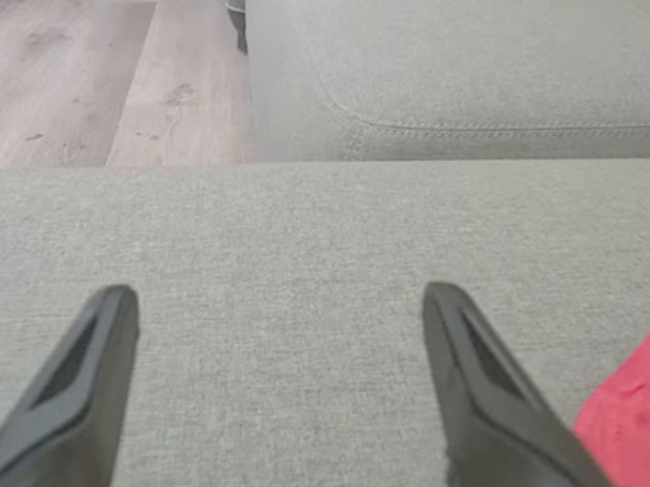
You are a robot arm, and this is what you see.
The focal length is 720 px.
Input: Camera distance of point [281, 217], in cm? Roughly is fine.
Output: 34 cm
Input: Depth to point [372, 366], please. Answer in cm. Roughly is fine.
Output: 24 cm
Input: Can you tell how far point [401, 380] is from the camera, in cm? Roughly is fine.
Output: 24 cm
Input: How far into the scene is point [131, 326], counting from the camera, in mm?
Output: 95 mm
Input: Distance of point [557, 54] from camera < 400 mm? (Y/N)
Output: N
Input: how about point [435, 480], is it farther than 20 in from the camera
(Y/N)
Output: N
